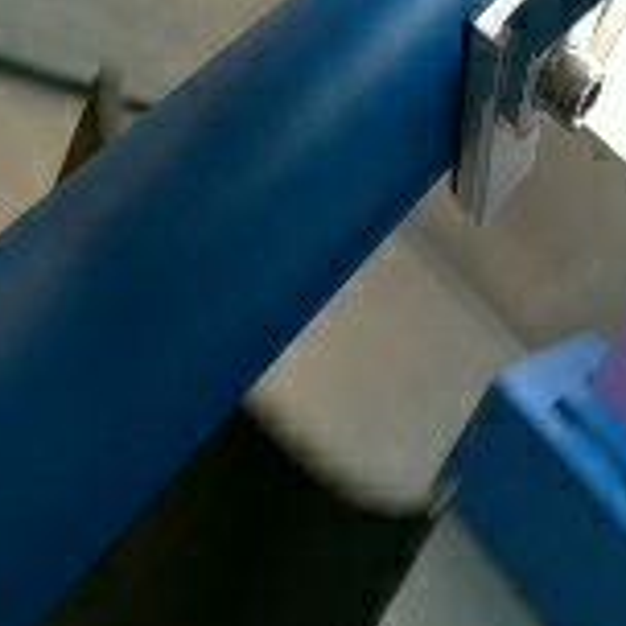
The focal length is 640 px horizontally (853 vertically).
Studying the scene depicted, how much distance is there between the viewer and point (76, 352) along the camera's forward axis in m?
0.095

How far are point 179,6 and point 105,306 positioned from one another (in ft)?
1.161

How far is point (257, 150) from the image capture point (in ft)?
0.337

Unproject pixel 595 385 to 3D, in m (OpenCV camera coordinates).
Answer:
(0.159, 0.031, 0.352)

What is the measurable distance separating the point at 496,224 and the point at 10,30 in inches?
14.88

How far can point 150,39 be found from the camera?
39.0 centimetres

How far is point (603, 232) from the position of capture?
49.9 cm

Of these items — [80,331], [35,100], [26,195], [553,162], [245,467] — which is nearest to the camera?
[80,331]

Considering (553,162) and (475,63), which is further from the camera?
(553,162)

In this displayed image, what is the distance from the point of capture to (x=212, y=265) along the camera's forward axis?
100 mm

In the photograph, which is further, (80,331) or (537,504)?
(537,504)

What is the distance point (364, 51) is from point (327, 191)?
0.019 m

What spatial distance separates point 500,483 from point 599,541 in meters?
0.043

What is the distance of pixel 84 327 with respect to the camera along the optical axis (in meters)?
0.095

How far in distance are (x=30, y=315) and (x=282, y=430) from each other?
61 millimetres

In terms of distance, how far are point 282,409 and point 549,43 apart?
0.182 m

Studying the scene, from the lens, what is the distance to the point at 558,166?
518mm

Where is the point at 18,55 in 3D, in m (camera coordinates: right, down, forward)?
(-0.143, -0.095, 0.320)

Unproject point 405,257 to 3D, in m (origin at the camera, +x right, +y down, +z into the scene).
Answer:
(0.074, -0.033, 0.503)

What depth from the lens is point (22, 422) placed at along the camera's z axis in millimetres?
93

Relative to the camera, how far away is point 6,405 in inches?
3.63

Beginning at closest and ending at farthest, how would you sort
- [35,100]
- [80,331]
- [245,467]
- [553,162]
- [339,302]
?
[80,331]
[245,467]
[35,100]
[339,302]
[553,162]

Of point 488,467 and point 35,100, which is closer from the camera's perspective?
point 488,467
